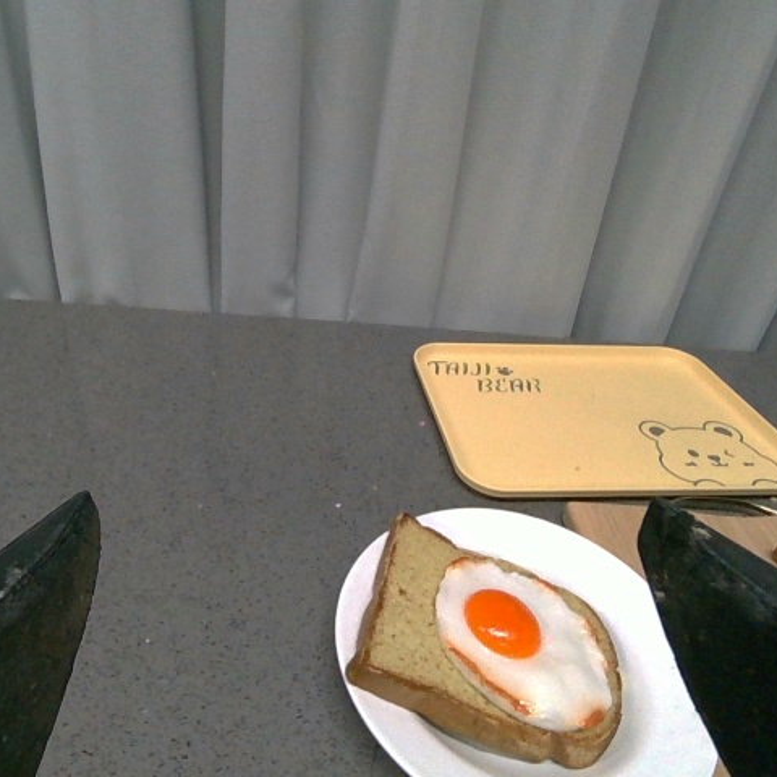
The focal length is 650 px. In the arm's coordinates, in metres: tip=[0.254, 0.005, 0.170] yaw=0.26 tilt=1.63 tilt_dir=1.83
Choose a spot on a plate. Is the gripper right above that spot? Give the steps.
Plate: pixel (355, 612)
Spot straight below the gripper: below the image
Offset right in the image: about 0.025 m
Offset up in the image: about 0.193 m
Image right, in the arm's axes = (cos(yaw), sin(yaw)) = (cos(0.26), sin(0.26)) = (0.966, 0.257)
Image up, in the arm's axes = (-sin(yaw), cos(yaw)) = (-0.257, 0.966)
Move = offset right * image right + offset up * image up = 0.025 * (0.966, 0.257) + 0.193 * (-0.257, 0.966) = (-0.025, 0.193) m
Goal = tip + move = (0.254, 0.005) + (-0.025, 0.193) = (0.229, 0.198) m
Length of the move = sqrt((-0.025)^2 + 0.193^2) = 0.195 m
Lined up (within 0.02 m)? 0.195 >= 0.02, so no
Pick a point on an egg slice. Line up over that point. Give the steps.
Egg slice: pixel (501, 648)
Spot straight below the gripper: below the image
Offset right in the image: about 0.099 m
Offset up in the image: about 0.159 m
Image right, in the arm's axes = (cos(yaw), sin(yaw)) = (cos(0.26), sin(0.26)) = (0.966, 0.257)
Image up, in the arm's axes = (-sin(yaw), cos(yaw)) = (-0.257, 0.966)
Move = offset right * image right + offset up * image up = 0.099 * (0.966, 0.257) + 0.159 * (-0.257, 0.966) = (0.055, 0.179) m
Goal = tip + move = (0.254, 0.005) + (0.055, 0.179) = (0.309, 0.184) m
Length of the move = sqrt(0.055^2 + 0.179^2) = 0.187 m
Lined up already (within 0.02 m)? 0.187 >= 0.02, so no
